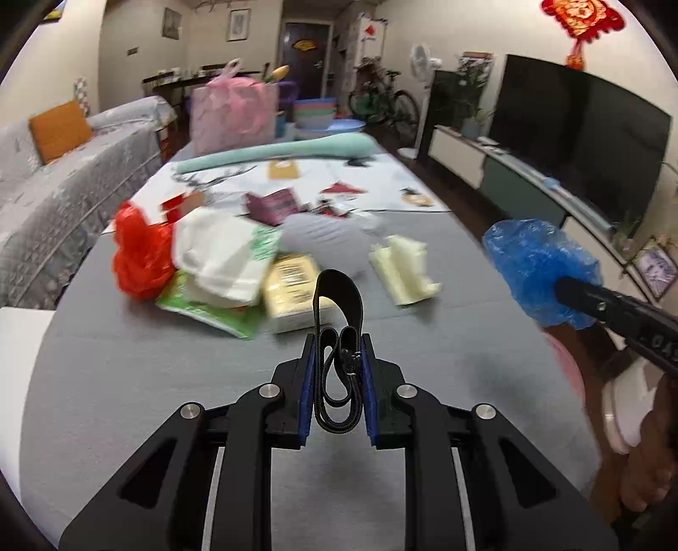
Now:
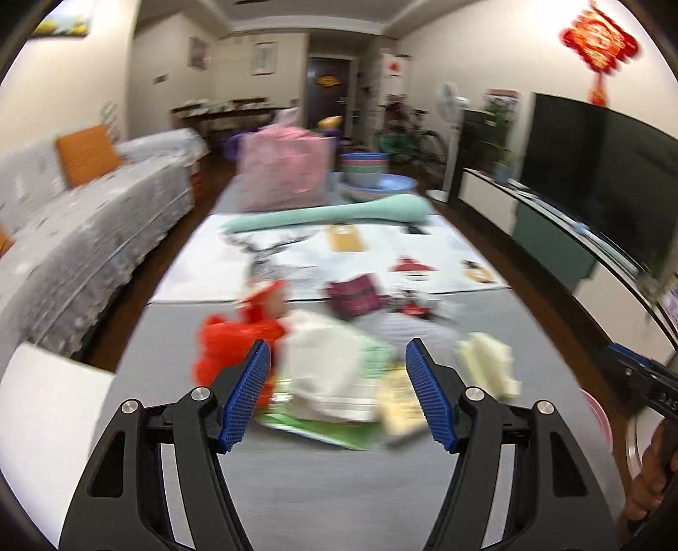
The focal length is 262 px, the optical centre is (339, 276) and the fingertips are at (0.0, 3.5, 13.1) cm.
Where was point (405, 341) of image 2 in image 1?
[306, 234]
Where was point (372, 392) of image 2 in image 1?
[257, 273]
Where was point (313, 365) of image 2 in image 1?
[199, 242]
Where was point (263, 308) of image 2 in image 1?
[179, 212]
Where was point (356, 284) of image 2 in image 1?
[276, 197]
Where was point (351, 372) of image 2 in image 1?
[237, 252]
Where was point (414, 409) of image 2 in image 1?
[302, 294]
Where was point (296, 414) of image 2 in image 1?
[187, 296]
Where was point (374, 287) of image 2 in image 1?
[295, 200]
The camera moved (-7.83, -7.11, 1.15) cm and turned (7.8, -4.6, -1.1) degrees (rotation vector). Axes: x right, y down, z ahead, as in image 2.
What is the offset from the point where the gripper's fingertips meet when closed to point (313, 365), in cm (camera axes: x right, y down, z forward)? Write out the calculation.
Match in image 1: (199, 242)
Lens distortion: too large to triangulate
Depth ~ 19.2 cm
Right of the camera ~ -2.0 cm
Down from the camera ~ 6.8 cm
Offset = (right, down, depth) - fingertips = (-2.0, 6.8, 19.2) - (0.0, 3.5, 13.1) = (-2.0, 3.3, 6.1) cm
Between the fingers? no
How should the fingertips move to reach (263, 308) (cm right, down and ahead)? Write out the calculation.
Match in image 1: (179, 212)
Lens distortion: too large to triangulate
Depth ~ 24.3 cm
Right of the camera ~ -7.3 cm
Down from the camera ~ 3.1 cm
Offset = (right, down, depth) - fingertips = (-7.3, 3.1, 24.3) - (0.0, 3.5, 13.1) = (-7.3, -0.4, 11.2) cm
Between the fingers? no
